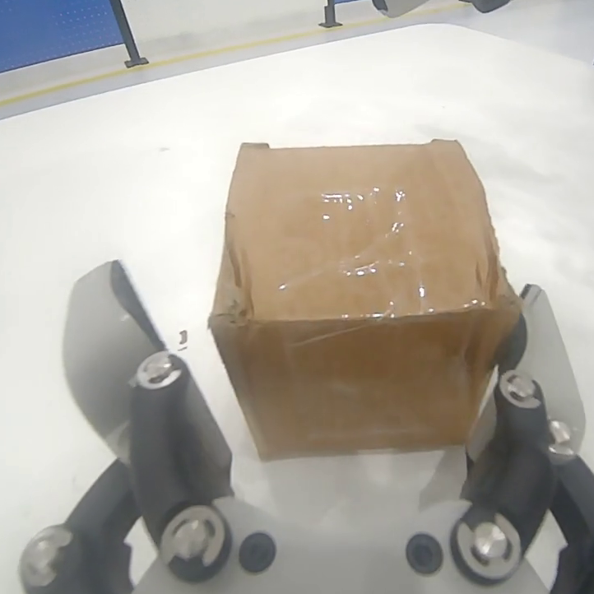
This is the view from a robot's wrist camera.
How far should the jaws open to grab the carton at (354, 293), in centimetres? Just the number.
7.4
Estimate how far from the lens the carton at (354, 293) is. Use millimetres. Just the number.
96
